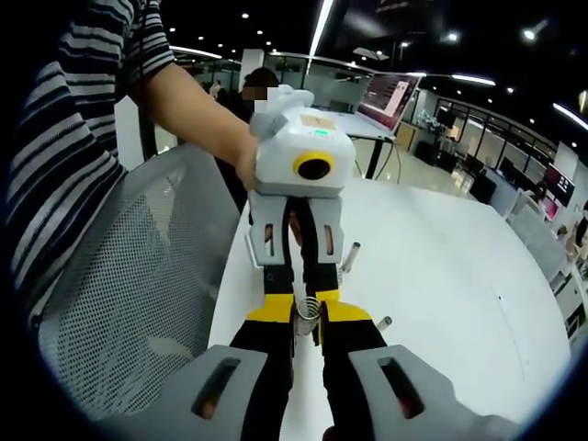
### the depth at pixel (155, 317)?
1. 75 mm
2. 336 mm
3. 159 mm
3.

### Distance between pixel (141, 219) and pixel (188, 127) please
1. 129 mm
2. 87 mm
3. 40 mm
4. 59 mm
1.

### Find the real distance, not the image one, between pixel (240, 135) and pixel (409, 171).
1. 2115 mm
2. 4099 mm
2.

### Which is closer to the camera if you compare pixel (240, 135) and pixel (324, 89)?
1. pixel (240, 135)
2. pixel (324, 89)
1.

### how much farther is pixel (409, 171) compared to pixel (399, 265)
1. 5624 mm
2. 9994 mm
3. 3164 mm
3.

